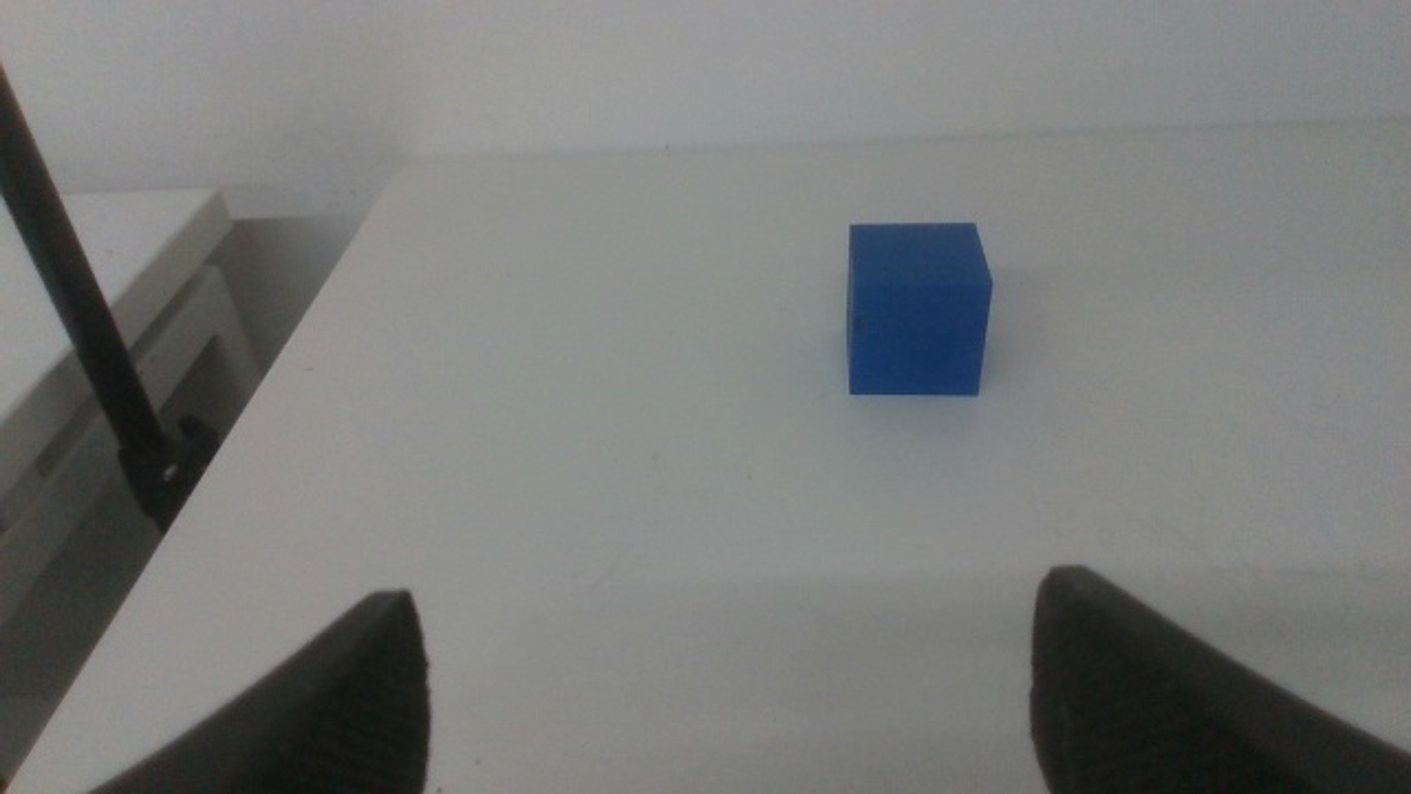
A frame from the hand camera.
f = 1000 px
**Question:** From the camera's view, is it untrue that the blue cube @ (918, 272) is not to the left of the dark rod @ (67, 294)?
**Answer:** No.

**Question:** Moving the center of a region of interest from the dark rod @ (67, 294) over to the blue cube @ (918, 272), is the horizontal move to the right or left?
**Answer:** Right.

